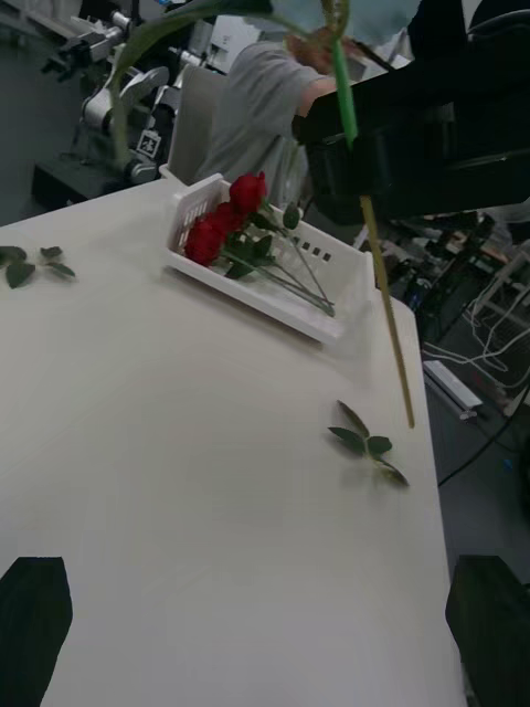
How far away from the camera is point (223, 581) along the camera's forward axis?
366 mm

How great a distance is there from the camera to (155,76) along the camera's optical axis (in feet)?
6.693

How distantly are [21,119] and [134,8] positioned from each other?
1.534m

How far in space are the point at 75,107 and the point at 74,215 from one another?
12.733 ft

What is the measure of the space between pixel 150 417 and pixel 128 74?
7.049ft

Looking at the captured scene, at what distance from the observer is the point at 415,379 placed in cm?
82.0

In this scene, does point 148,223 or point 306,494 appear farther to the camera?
point 148,223

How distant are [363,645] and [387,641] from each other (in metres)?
0.027

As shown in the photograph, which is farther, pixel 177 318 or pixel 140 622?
pixel 177 318

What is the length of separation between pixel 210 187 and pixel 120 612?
2.431 ft

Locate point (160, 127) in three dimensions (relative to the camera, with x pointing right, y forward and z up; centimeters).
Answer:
(-47.6, 201.1, 106.0)

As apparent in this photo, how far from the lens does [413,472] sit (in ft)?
1.947

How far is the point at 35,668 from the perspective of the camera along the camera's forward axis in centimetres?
9.1

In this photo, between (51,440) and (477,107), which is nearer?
(477,107)

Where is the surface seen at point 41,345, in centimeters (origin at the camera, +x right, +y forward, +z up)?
(-24.9, 48.5, 1.0)

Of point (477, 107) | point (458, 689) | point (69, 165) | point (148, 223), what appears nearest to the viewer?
point (477, 107)

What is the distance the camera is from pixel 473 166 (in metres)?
0.183

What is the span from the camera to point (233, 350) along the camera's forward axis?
0.635 m

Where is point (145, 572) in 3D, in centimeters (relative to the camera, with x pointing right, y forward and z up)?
(-9.4, 34.5, -17.6)

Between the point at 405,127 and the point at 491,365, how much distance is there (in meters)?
3.437

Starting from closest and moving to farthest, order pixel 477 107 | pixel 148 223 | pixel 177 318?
pixel 477 107 < pixel 177 318 < pixel 148 223

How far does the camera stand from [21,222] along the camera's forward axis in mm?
657

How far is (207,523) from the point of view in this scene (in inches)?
15.83
